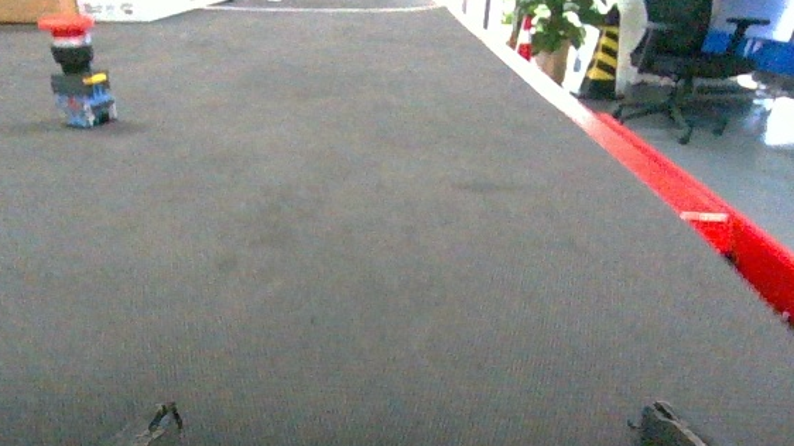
**How far in front of the end effector tip, along its axis, is the red edge strip located at <760, 258>, in cm? A rough figure will do.**
20 cm.

**Tell me whether the red edge strip located at <760, 258> sits left of the fingers. True or false?**
False.

